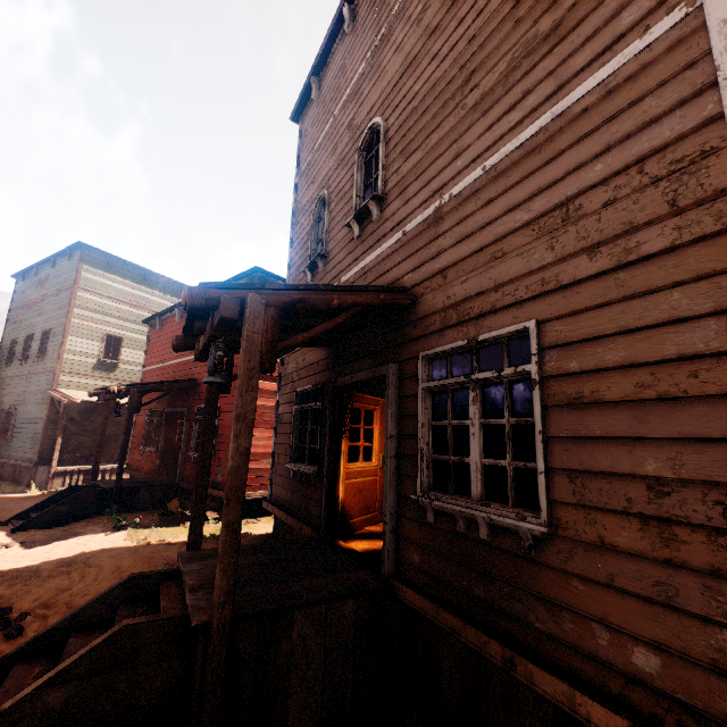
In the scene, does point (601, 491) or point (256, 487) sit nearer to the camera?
point (601, 491)

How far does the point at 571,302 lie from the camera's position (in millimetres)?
2559

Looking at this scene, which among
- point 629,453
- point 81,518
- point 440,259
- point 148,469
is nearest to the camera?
point 629,453

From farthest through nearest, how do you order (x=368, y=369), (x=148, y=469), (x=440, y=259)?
(x=148, y=469), (x=368, y=369), (x=440, y=259)

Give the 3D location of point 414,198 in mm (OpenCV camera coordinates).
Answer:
(631, -2062, 4535)

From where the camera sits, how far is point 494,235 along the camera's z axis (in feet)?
10.7

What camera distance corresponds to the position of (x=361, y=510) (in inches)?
234

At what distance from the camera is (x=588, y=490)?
2301 mm

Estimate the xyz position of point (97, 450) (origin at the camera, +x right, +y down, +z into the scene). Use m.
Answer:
(-8.29, 2.70, 11.31)

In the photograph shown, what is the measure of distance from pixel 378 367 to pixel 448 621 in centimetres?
261

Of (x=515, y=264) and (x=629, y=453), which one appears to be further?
(x=515, y=264)

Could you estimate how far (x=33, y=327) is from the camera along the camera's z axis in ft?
60.7

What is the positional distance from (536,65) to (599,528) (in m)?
3.69

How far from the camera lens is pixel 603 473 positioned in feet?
7.34

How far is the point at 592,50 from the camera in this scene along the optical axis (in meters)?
2.68

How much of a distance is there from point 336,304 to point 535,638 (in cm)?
309

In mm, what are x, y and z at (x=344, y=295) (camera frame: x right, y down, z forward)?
(-193, -694, 3734)

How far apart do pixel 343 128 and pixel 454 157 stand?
4100 mm

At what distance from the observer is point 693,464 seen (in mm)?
1877

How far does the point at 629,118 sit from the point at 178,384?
11948mm

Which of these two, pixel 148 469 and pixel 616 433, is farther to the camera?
pixel 148 469

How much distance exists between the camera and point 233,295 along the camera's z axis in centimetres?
331

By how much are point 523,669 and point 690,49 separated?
157 inches
